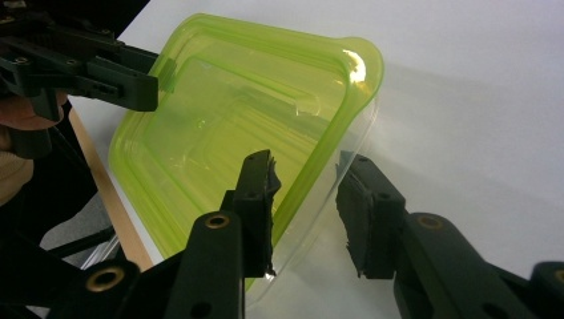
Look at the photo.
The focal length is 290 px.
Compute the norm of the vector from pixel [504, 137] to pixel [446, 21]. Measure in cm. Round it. They're about 8 cm apart.
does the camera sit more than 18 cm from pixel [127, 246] yes
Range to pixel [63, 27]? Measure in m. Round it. Depth: 0.21 m.
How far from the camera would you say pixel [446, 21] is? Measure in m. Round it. The depth is 0.16 m.
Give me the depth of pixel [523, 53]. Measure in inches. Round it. 5 in from the camera.
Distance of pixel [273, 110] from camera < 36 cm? yes
